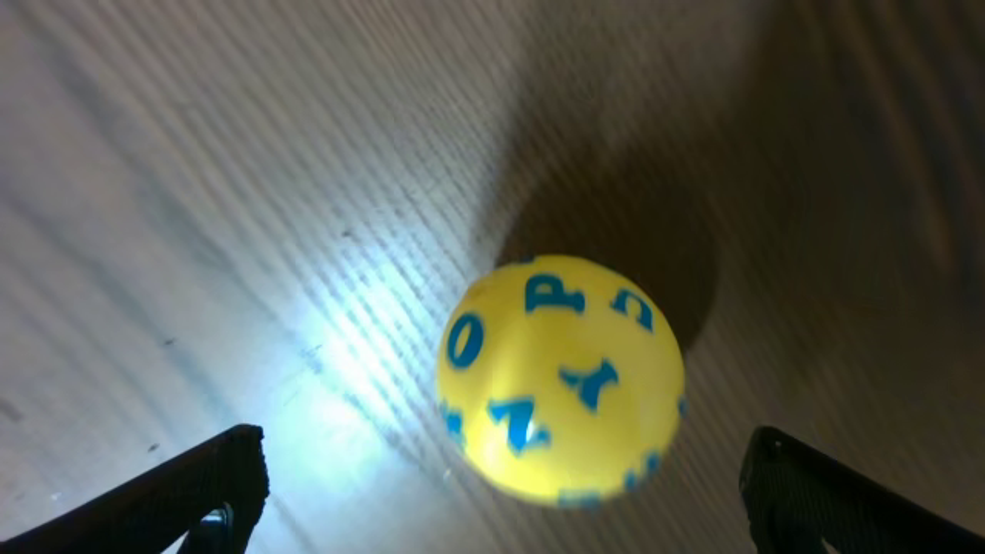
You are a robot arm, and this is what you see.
is the yellow ball @ column 562, row 363 over 1 inch wide
(Y/N)
Y.
please estimate depth for the yellow ball @ column 562, row 363
Use inches. Round it.
~4 inches.
